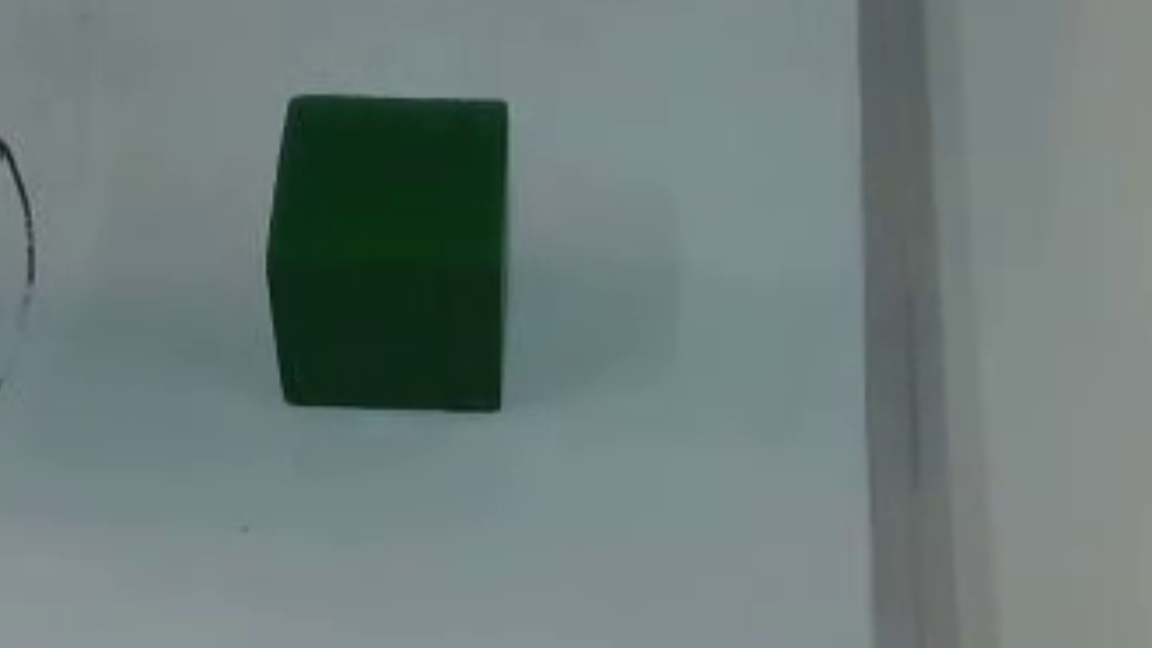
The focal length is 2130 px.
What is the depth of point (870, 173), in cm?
50.6
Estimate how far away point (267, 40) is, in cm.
54.9
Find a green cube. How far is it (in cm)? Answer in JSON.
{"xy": [383, 257], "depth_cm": 42.9}
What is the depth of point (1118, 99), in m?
0.520
